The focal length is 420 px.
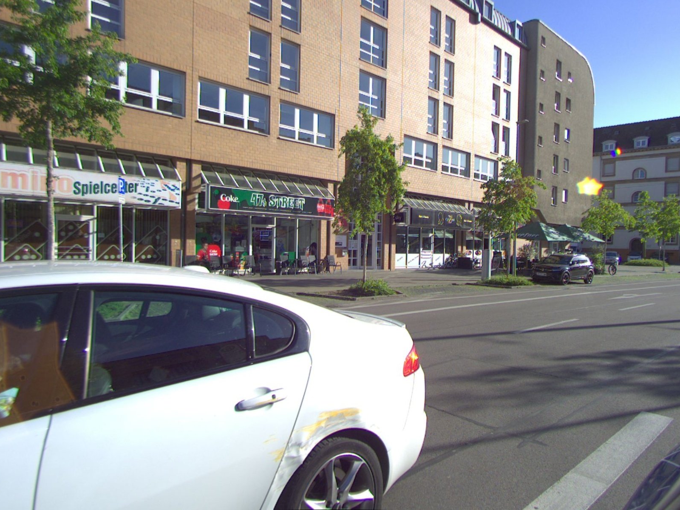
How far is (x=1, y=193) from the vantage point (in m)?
12.7

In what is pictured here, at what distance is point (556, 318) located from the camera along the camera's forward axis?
997 cm

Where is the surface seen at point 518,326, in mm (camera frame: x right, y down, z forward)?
(3717, 1433, 8870)

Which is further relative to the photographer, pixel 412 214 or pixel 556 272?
pixel 412 214

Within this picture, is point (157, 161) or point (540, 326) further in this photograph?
point (157, 161)

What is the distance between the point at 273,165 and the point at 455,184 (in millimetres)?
14381

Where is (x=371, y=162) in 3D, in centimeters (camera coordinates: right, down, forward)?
(109, -308, 1453)

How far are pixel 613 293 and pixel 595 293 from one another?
0.59 metres

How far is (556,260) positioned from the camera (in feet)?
75.8

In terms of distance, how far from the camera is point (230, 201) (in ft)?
57.4

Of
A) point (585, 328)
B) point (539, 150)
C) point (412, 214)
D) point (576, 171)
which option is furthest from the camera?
point (576, 171)

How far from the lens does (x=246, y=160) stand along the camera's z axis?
1845 centimetres

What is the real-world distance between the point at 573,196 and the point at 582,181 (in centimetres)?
257

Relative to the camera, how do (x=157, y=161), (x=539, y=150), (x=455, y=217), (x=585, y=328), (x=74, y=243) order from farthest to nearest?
(x=539, y=150) → (x=455, y=217) → (x=157, y=161) → (x=74, y=243) → (x=585, y=328)

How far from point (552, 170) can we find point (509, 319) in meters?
31.9

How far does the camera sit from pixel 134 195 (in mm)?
15061

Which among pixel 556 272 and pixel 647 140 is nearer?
pixel 556 272

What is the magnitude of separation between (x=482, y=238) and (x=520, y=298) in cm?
1929

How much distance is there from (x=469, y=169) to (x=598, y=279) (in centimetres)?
1063

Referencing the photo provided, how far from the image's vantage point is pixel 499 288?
1870cm

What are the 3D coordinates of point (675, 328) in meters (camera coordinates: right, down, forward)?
(6.86, 1.44, 8.71)

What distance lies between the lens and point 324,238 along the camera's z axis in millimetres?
22280

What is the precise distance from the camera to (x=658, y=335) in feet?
26.2
